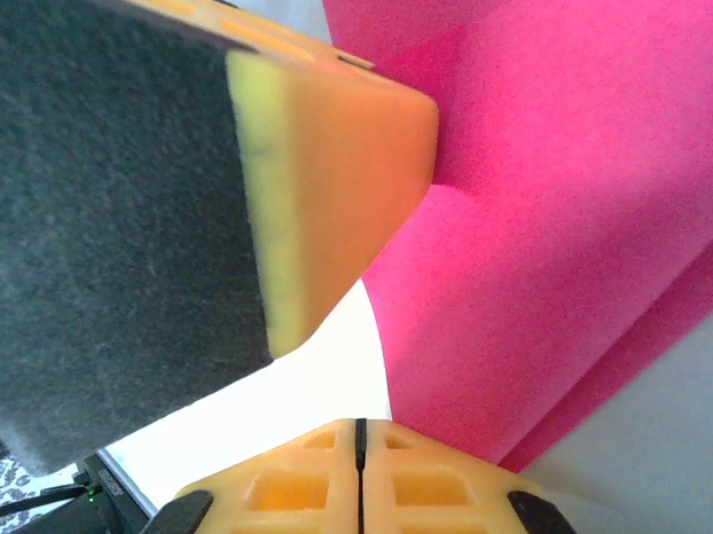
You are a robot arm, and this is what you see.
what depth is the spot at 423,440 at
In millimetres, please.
79 mm
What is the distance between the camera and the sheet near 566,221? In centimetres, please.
6 cm
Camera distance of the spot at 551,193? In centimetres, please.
6 cm
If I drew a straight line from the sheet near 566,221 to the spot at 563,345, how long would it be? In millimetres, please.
19 mm
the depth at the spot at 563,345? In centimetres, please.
7 cm
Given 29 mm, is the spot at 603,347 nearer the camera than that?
no
